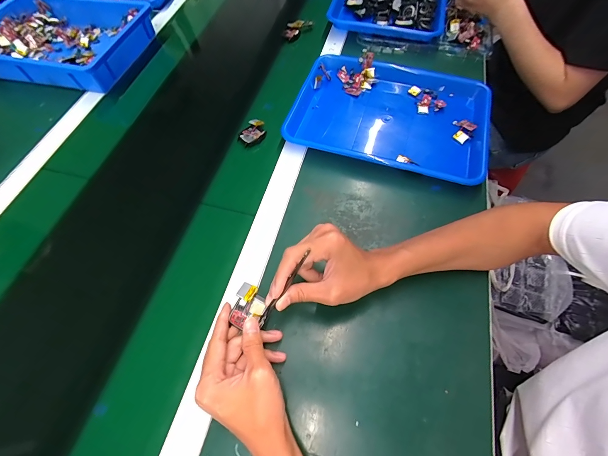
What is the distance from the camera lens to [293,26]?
687 millimetres

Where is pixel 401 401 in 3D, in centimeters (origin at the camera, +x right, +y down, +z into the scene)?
(10.9, 19.4, 33.7)

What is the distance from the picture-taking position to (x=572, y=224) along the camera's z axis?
0.332 m

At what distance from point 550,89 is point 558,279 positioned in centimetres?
40.2

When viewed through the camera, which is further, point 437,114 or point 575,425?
point 437,114

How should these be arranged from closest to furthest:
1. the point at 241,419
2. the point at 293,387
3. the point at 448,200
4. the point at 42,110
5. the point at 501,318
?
the point at 241,419, the point at 293,387, the point at 448,200, the point at 42,110, the point at 501,318

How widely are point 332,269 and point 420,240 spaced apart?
0.127m

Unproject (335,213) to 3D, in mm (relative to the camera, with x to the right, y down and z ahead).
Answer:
(49, -22, 462)

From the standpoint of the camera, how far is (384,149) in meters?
0.506

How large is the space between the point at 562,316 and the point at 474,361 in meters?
0.482

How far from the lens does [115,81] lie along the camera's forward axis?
0.618m

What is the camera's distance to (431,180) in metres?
0.476

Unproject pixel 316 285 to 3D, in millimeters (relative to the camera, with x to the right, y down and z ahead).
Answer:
(14, 62, 326)

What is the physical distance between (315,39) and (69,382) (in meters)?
1.015

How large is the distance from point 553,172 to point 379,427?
1520 mm

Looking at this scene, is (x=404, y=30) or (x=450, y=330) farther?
(x=404, y=30)

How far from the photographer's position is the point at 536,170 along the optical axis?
1335 mm

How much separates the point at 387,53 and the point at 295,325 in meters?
0.610

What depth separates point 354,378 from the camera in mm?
353

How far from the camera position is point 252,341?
0.321 metres

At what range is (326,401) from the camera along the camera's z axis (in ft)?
1.124

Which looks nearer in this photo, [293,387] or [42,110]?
[293,387]

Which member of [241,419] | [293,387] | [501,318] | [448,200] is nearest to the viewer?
[241,419]
